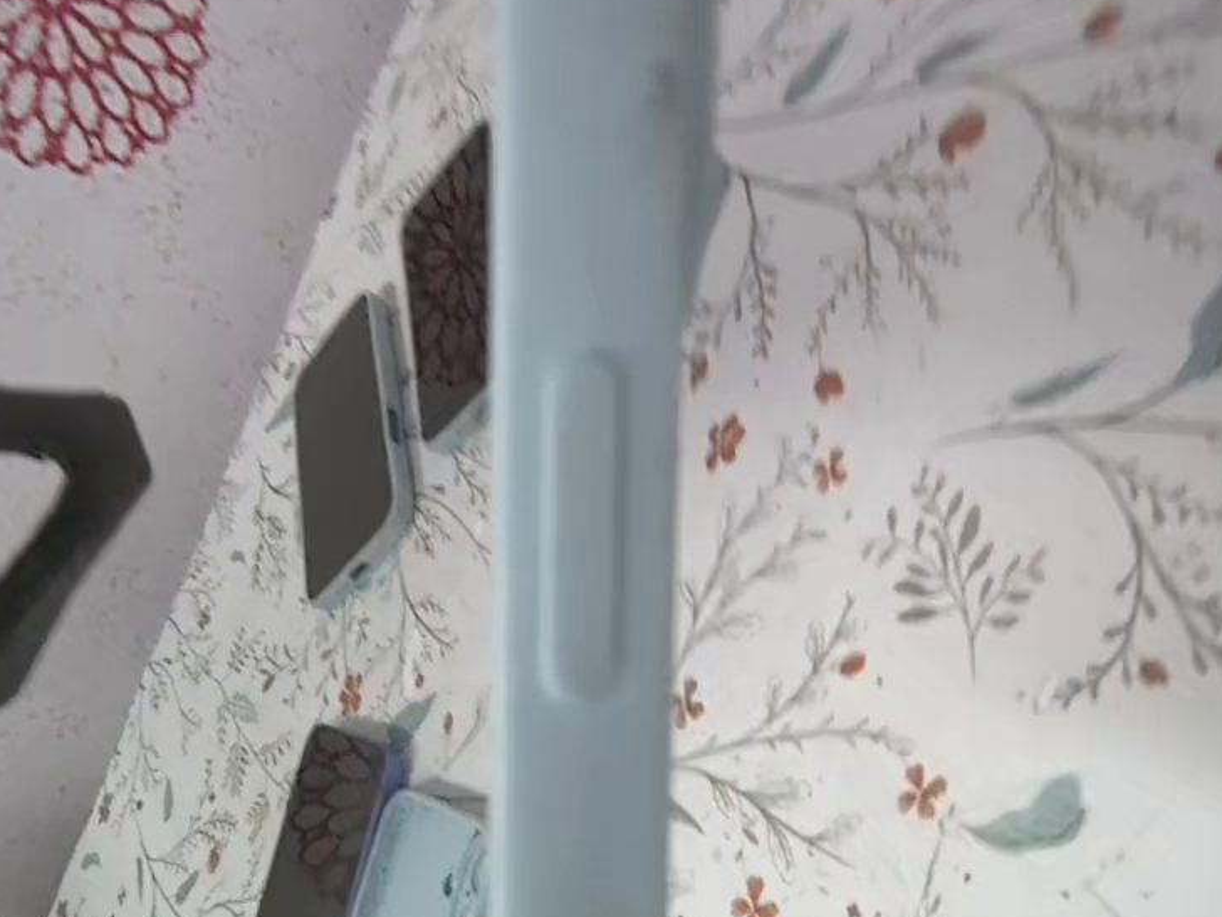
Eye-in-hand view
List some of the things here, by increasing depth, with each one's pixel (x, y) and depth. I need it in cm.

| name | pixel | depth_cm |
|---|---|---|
| black smartphone | [356, 482] | 50.9 |
| black smartphone | [445, 246] | 51.4 |

